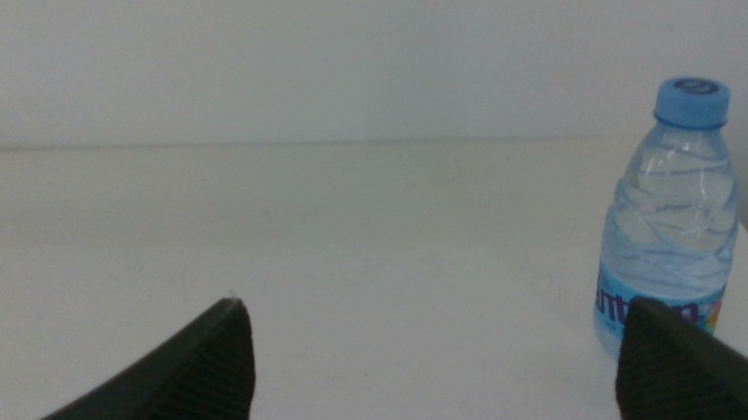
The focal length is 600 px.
- sideways + vertical offset from gripper axis to the blue cap
[centimeters] Number only. Positive means right and up.
= [+12.1, +1.1]
- How far must the jaws travel forward to reach the level of the blue cap (centimeters)? Number only.
= 16.6
